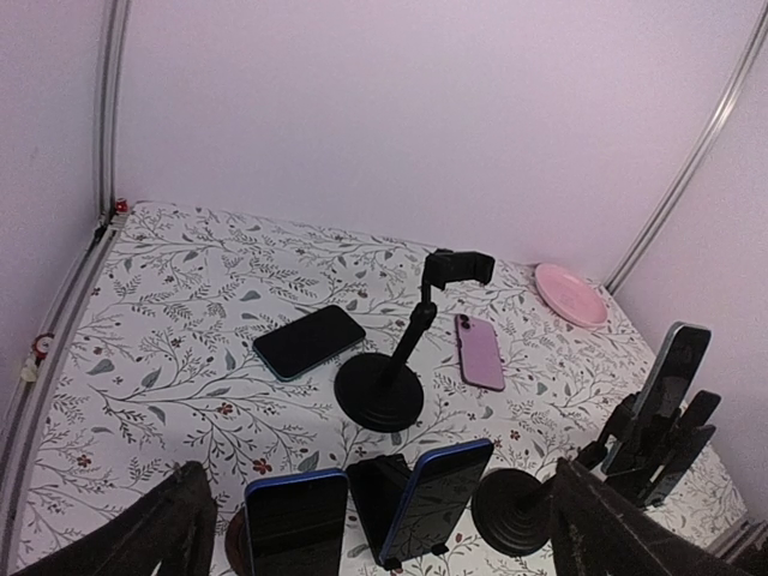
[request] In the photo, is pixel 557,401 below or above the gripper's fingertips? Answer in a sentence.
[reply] In the photo, pixel 557,401 is above the gripper's fingertips.
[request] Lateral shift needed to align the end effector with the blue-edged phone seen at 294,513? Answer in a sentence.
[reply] It comes to 5.8 cm to the left.
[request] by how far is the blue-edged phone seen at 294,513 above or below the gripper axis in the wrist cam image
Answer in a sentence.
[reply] The blue-edged phone seen at 294,513 is 15.6 cm down.
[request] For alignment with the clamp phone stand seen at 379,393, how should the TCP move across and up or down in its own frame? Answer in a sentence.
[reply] It's 0.2 cm to the left and 23.6 cm down in the gripper's frame.
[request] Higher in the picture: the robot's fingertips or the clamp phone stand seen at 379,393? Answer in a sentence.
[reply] The clamp phone stand seen at 379,393 is higher in the picture.
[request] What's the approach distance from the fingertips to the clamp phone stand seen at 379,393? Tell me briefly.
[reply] 31.0 cm or so.
